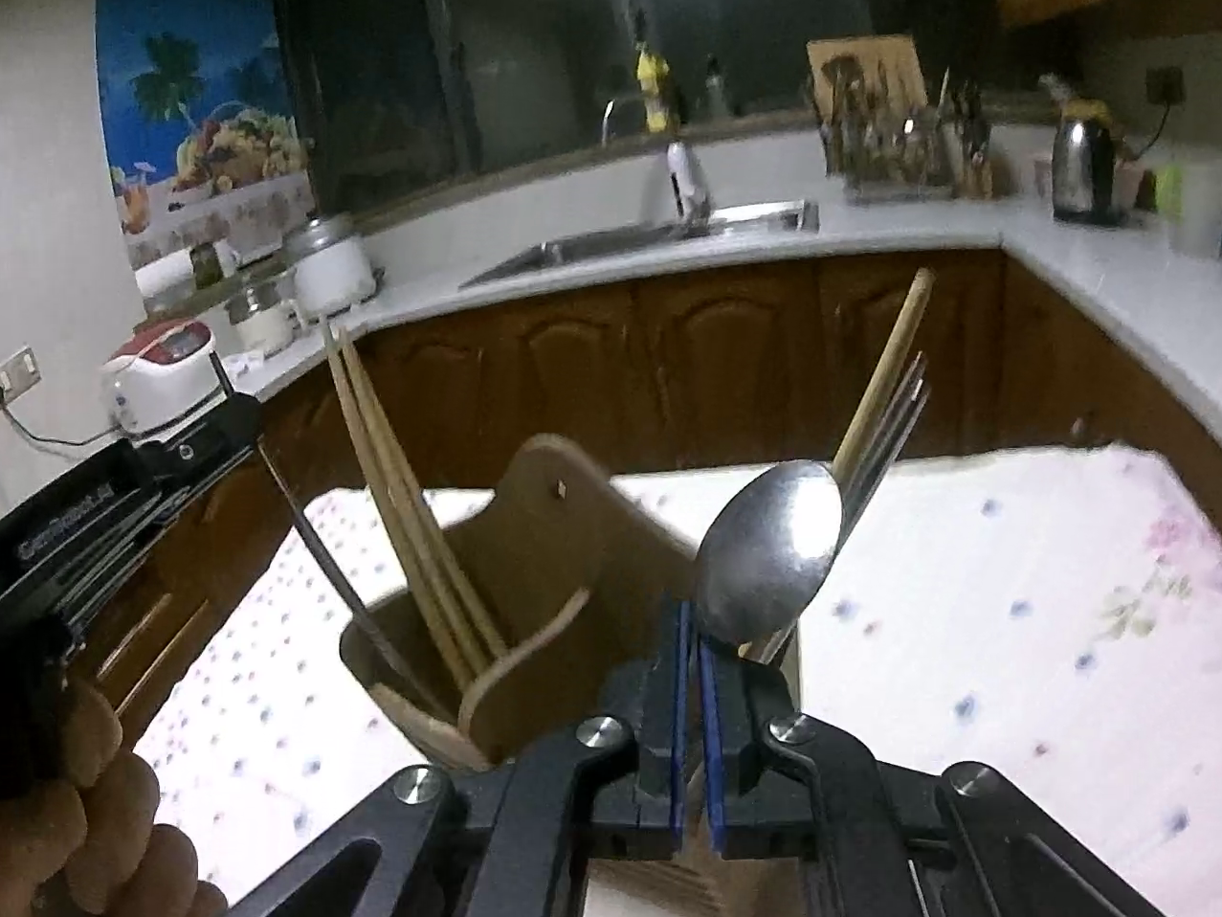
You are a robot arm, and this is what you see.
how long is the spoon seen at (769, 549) About 3.6 centimeters.
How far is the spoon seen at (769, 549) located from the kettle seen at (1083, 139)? About 120.6 centimeters.
